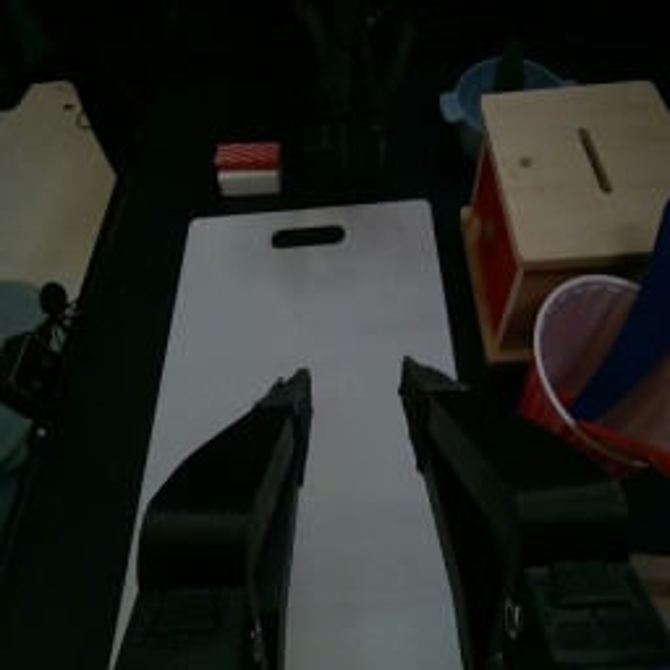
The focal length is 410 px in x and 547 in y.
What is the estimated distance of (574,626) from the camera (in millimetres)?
65

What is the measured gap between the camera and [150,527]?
7.1cm

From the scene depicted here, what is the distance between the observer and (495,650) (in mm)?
90

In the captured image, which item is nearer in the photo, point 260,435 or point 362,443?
point 260,435

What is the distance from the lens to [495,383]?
0.351 metres

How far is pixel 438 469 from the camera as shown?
4.79 inches

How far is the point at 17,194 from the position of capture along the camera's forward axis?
1.807 metres

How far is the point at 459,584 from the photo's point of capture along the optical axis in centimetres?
10.7

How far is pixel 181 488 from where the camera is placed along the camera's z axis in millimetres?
79

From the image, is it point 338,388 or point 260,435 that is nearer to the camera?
point 260,435

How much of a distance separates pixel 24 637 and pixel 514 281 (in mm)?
415

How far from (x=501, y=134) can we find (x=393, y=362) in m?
0.166

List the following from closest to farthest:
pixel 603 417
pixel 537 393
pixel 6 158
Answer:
pixel 537 393, pixel 603 417, pixel 6 158

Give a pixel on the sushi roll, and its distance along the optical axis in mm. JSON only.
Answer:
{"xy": [247, 168], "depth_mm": 475}

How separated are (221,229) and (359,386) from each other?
0.225 meters

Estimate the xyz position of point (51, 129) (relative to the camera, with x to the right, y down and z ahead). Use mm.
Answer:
(-1401, -793, 2008)

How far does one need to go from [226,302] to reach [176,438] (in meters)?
0.116

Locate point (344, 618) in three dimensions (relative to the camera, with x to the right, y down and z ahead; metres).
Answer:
(0.006, 0.146, 0.290)
